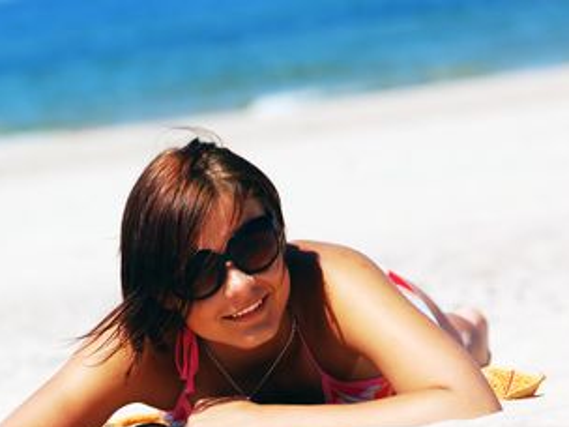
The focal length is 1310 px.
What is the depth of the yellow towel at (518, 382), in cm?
408.6
